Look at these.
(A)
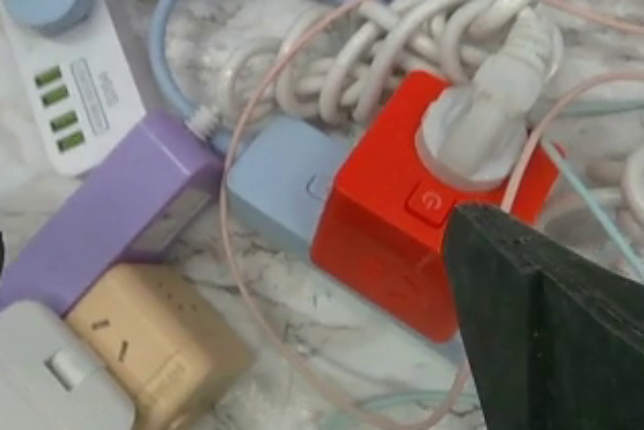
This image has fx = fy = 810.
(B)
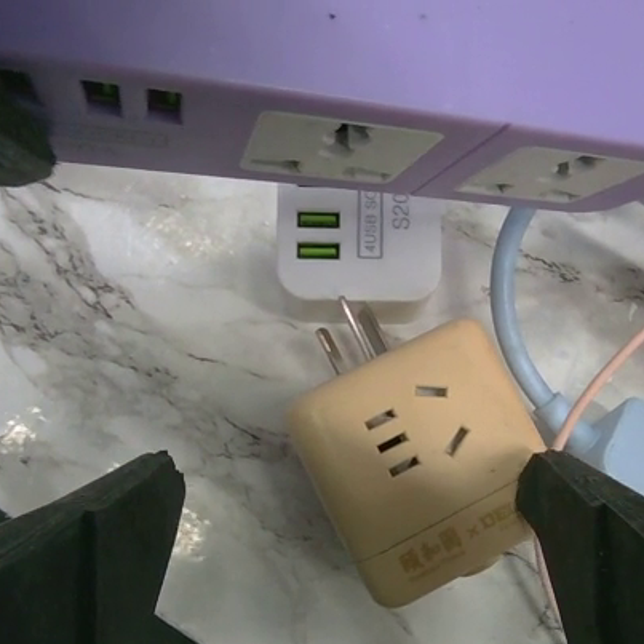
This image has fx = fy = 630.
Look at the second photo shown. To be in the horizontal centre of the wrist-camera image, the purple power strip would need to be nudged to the right.
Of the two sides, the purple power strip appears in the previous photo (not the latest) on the left.
